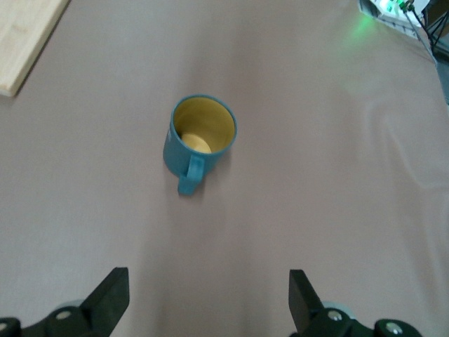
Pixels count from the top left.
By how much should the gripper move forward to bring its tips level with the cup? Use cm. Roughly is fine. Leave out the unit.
23
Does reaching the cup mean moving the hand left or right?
left
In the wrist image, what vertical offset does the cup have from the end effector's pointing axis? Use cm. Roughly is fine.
up: 10
